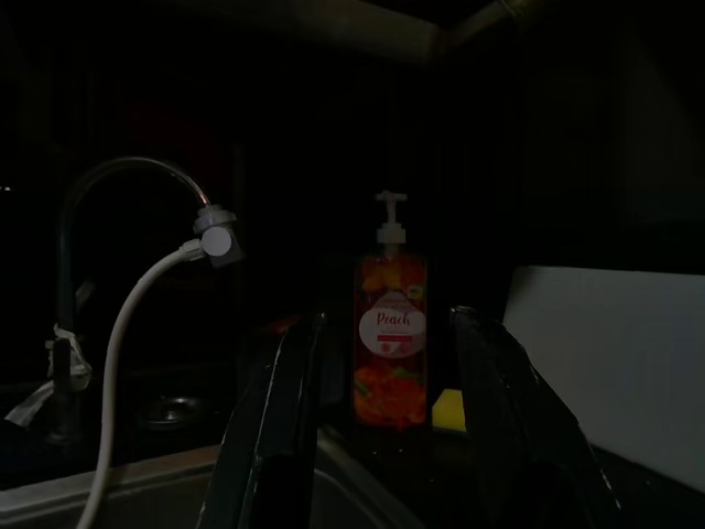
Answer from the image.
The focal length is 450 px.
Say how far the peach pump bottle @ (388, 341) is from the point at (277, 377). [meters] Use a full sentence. Measured in 3D, the distance from the peach pump bottle @ (388, 341) to the point at (277, 377) is 0.436 metres.
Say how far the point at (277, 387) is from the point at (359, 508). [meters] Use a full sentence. Measured in 3D, the distance from the point at (277, 387) to the point at (359, 508) is 0.401 metres.
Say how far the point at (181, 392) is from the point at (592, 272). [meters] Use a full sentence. Measured in 3D, the distance from the point at (181, 392) to the point at (592, 272) is 0.521 metres.
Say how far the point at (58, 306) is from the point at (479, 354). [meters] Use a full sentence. Measured in 3D, the distance from the point at (58, 306) to the point at (479, 354) is 0.493 metres.
